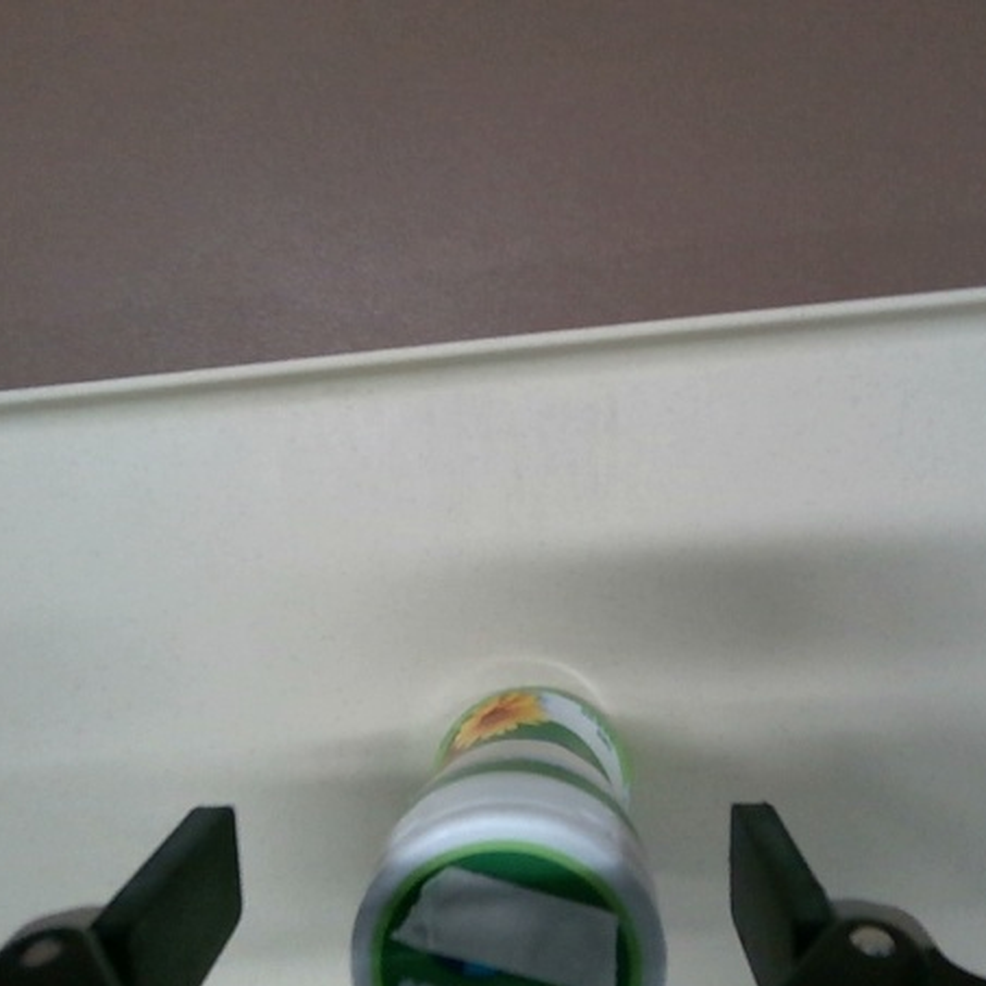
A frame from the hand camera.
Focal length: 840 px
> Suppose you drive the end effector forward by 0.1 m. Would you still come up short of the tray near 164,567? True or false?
false
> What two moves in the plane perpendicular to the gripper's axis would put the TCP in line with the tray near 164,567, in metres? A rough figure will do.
left 0.09 m, then up 0.03 m
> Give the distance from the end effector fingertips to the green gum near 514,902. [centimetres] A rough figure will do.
2 cm
